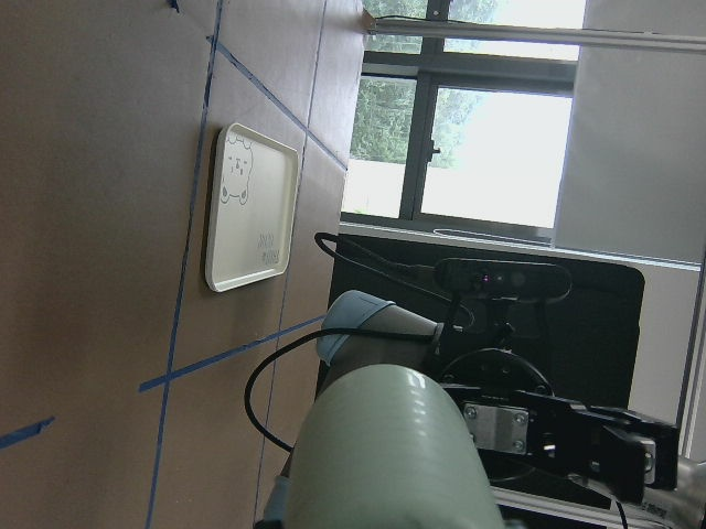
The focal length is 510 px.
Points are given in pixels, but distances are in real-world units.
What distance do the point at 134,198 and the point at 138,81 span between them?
10.8cm

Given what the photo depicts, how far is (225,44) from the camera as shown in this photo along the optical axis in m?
0.621

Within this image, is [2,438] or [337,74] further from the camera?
[337,74]

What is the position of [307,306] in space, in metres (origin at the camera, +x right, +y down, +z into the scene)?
(-0.106, 0.090, 1.169)

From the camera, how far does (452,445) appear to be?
0.461 ft

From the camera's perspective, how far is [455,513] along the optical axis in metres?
0.112

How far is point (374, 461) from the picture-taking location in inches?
4.97

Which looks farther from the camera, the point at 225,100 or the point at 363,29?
the point at 363,29

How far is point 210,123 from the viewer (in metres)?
0.612

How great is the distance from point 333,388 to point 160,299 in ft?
1.431

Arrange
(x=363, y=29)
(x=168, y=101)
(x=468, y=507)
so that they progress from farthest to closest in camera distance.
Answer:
(x=363, y=29) → (x=168, y=101) → (x=468, y=507)

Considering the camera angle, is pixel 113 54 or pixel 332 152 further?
pixel 332 152

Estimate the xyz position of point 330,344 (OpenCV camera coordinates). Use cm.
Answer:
(-2.0, 6.8, 45.2)

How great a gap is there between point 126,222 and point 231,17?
0.308m

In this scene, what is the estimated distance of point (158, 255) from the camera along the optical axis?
54.2 centimetres

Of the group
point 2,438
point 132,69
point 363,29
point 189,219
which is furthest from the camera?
point 363,29

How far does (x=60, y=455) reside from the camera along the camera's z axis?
1.432ft

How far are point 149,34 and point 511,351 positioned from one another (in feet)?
1.391

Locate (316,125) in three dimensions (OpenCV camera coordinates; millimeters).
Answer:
(-76, -289, 1039)

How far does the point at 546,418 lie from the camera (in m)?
0.239

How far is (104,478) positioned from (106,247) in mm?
231

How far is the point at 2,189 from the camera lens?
0.346 metres
